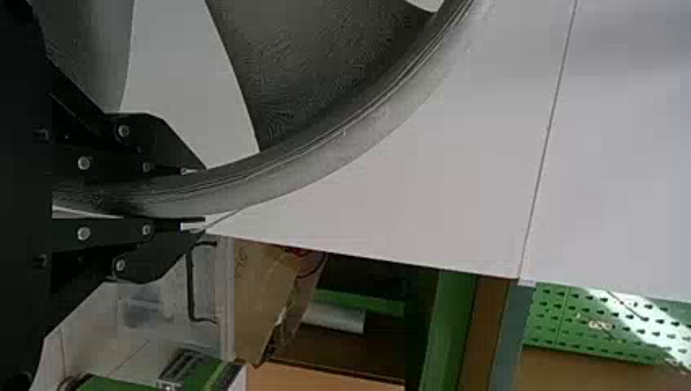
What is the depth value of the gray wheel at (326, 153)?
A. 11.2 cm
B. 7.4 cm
A
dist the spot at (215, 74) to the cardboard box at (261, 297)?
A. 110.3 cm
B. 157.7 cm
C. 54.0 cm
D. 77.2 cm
C
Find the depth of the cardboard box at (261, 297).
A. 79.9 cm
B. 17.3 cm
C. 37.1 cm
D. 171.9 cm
A
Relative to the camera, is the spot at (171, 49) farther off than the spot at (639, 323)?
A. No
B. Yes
A
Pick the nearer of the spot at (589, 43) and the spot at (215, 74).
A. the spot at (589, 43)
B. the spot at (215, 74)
A
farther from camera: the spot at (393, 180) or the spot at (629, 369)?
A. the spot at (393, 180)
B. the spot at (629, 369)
B
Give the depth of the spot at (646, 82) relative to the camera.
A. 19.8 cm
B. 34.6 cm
B
